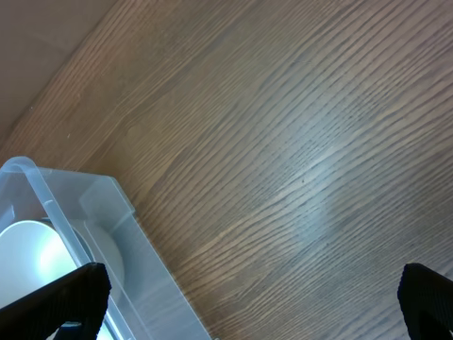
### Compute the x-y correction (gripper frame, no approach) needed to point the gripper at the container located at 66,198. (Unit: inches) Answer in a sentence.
The alignment correction needed for the container located at 66,198 in gripper coordinates is 8.4 in left and 4.2 in down.

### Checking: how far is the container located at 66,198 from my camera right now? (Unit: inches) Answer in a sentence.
The camera is 13.9 in from the container located at 66,198.

